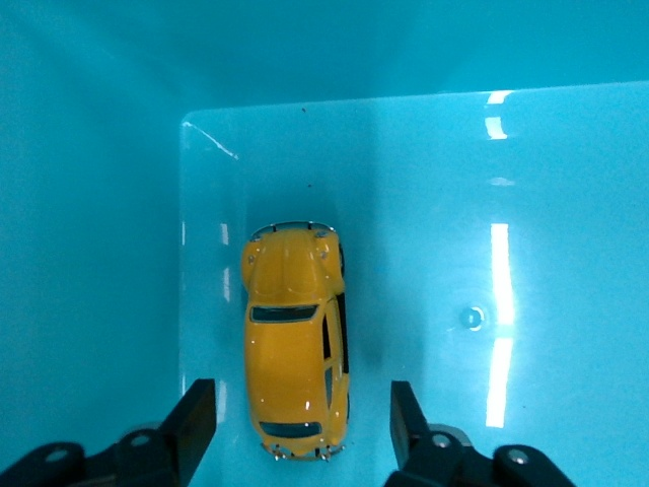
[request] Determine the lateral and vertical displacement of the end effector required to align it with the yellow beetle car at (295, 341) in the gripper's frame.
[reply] 0.3 centimetres to the left and 2.5 centimetres up should do it.
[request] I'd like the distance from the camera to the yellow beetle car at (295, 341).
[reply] I'd estimate 16.0 centimetres.
